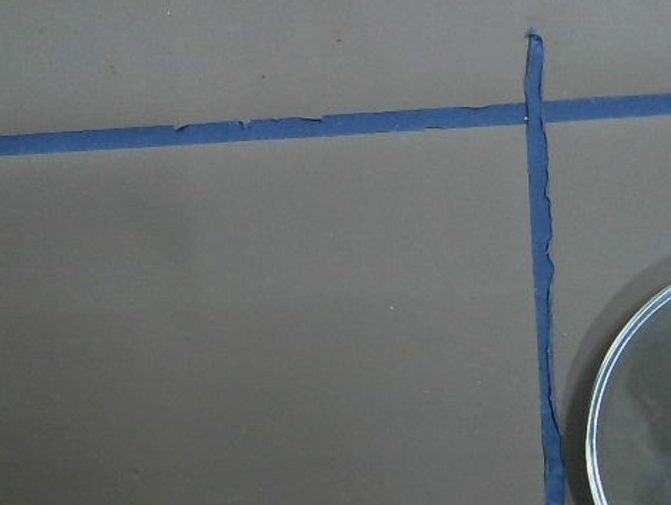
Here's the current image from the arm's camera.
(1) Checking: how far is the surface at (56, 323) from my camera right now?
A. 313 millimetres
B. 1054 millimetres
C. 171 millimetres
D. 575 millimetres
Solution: A.
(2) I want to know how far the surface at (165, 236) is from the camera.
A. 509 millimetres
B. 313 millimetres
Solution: B.
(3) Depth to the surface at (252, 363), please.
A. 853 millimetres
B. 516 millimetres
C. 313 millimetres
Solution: C.
